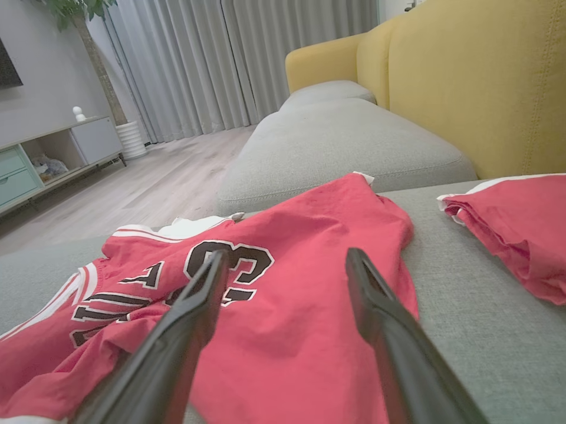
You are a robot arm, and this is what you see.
Compute the depth of the jersey seen at (319, 236) in camera coordinates.
A) 567mm
B) 271mm
C) 130mm

B) 271mm

Compute the depth of the surface at (150, 362) in camera coordinates.
A) 32mm
B) 61mm
C) 16mm
D) 8mm

B) 61mm

Compute the depth of the yellow backrest seen at (525, 88) in camera coordinates.
A) 251mm
B) 464mm

B) 464mm

Compute the depth of the surface at (259, 91) in camera coordinates.
A) 14465mm
B) 7145mm
C) 3529mm

C) 3529mm

Compute the depth of the surface at (439, 259) in camera coordinates.
A) 244mm
B) 352mm

A) 244mm

Compute the depth of the surface at (216, 53) in camera coordinates.
A) 3399mm
B) 1281mm
C) 2087mm

A) 3399mm

